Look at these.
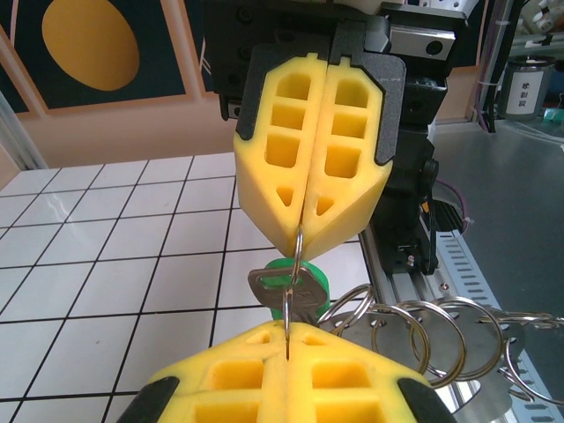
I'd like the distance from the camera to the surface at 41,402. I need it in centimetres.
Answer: Around 37.0cm.
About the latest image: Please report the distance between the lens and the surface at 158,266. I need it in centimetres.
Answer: Around 50.7cm.
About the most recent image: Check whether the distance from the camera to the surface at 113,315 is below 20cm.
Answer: No.
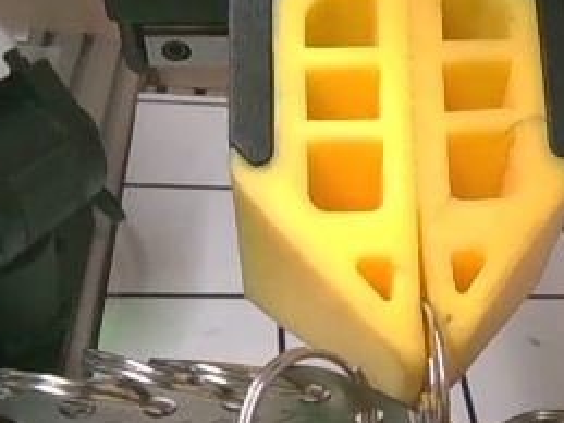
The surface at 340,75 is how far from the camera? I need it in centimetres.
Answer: Around 12.3cm.
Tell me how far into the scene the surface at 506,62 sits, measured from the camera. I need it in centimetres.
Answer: Around 12.2cm.
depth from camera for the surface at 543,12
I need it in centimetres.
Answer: Around 12.5cm.
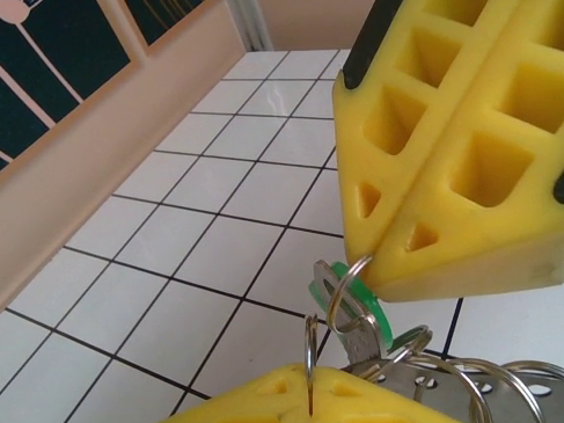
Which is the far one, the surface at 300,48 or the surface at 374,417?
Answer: The surface at 300,48.
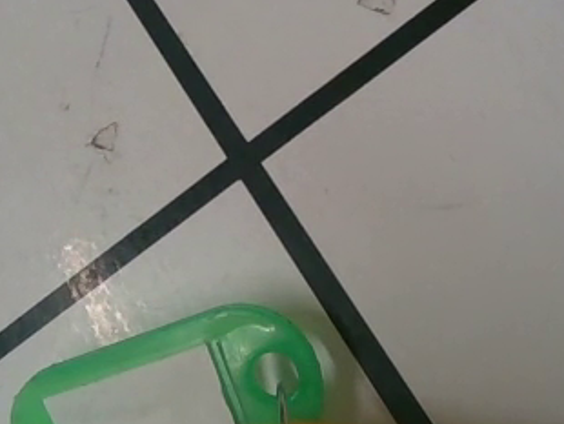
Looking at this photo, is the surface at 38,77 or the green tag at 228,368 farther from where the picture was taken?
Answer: The surface at 38,77.
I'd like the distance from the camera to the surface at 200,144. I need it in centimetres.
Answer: Around 11.3cm.
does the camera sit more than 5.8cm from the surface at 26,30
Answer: Yes.
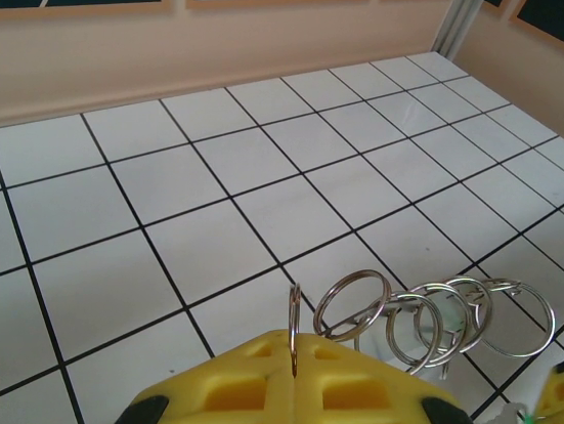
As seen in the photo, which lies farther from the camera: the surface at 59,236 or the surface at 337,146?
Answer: The surface at 337,146.
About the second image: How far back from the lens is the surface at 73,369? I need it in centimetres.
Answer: Around 47.0cm.
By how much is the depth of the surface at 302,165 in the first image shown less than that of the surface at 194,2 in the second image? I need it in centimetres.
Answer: 5.9cm.
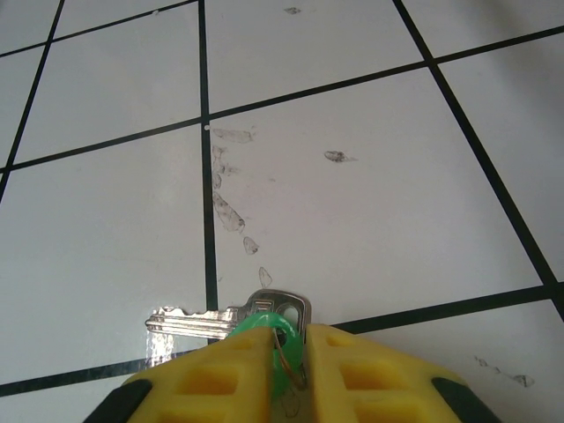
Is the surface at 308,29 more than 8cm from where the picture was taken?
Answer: Yes.
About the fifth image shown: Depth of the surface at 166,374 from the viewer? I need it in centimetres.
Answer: Around 31.2cm.
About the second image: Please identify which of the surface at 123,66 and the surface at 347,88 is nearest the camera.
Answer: The surface at 347,88.
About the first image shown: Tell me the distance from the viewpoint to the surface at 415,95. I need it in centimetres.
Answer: Around 14.7cm.
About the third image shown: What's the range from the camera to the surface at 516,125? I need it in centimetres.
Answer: Around 6.8cm.
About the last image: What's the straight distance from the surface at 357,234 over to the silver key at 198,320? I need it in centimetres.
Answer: Around 5.9cm.
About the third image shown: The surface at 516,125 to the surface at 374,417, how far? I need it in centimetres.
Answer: Around 5.0cm.
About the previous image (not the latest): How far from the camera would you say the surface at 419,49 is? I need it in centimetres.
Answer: Around 85.5cm.
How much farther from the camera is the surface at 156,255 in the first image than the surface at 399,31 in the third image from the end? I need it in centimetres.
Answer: 42.1cm.
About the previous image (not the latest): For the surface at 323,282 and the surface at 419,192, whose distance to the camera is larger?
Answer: The surface at 419,192.
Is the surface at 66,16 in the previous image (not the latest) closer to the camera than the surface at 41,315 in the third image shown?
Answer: Yes.
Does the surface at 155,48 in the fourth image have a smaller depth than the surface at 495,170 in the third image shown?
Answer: No.
